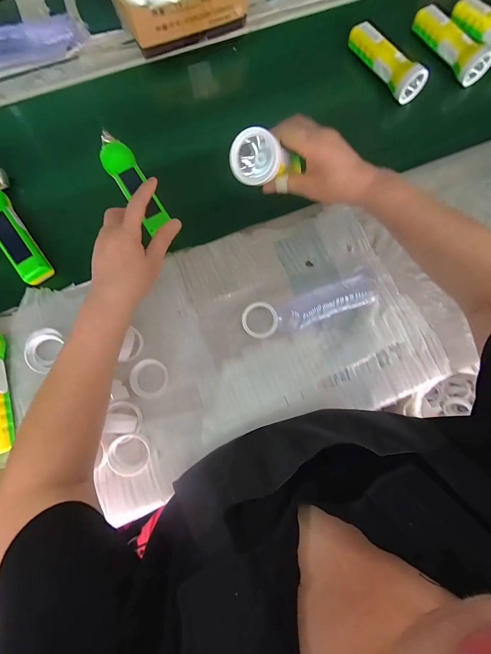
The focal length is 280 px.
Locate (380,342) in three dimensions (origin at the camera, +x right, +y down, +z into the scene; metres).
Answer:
(0.206, 0.024, 0.432)

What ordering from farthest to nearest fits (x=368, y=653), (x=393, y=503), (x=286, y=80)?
(x=286, y=80) → (x=393, y=503) → (x=368, y=653)

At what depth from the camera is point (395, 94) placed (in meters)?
0.473

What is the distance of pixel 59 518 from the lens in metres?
0.225

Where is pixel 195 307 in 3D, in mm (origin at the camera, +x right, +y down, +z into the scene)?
(-77, -30, 436)

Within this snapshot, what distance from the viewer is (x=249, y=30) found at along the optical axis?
500 millimetres

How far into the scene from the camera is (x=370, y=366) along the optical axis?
1.388 ft

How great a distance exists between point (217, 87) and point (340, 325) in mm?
523

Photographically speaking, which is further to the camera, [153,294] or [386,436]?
[153,294]

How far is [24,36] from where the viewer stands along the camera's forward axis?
0.457 metres

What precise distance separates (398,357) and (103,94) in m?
0.664

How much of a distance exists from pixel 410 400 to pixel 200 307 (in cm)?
39.3

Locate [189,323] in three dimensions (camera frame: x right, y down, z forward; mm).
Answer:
(-86, -6, 433)

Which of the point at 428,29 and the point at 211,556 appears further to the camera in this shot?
the point at 428,29

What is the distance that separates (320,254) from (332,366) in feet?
0.589

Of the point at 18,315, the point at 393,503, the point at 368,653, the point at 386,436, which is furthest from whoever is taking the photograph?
the point at 18,315

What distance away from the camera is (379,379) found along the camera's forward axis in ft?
1.376

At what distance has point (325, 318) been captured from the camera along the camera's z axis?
0.442 m

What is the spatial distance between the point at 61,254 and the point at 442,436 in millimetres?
573

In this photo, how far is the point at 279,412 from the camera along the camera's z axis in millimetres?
403

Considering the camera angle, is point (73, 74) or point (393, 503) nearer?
point (393, 503)

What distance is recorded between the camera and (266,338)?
0.429 meters

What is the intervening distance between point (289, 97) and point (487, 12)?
323 mm
